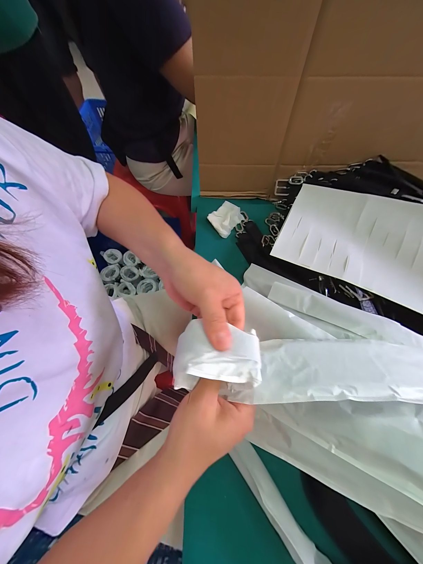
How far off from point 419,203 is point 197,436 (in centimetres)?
47.0

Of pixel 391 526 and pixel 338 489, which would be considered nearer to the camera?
pixel 338 489

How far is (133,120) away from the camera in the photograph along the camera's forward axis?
554 millimetres

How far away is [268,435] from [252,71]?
0.49 m

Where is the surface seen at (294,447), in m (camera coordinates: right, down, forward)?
(0.083, 0.165, 0.191)

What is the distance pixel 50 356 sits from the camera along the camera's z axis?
180 millimetres

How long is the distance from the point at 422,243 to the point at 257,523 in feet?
1.50

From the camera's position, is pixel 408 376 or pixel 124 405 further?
pixel 124 405

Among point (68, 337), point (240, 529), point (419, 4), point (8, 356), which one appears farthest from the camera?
point (419, 4)

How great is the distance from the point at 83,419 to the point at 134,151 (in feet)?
2.38

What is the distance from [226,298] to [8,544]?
0.25 m

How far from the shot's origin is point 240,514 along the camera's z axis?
239 millimetres

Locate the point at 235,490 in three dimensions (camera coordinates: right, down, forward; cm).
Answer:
(3.1, 26.7, 24.6)

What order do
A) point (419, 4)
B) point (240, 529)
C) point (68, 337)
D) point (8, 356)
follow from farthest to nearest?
point (419, 4), point (240, 529), point (68, 337), point (8, 356)

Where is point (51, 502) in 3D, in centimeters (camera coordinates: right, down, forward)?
(-21.8, 30.1, 26.2)

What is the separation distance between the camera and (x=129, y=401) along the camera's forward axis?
0.33m

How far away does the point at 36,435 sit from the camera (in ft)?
0.53

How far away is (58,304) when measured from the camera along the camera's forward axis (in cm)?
19.1

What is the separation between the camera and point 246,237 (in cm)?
40.5

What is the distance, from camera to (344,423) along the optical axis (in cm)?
17.1

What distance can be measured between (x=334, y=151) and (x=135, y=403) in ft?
2.03

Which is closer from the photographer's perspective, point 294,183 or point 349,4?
point 349,4

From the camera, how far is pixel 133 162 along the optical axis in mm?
667
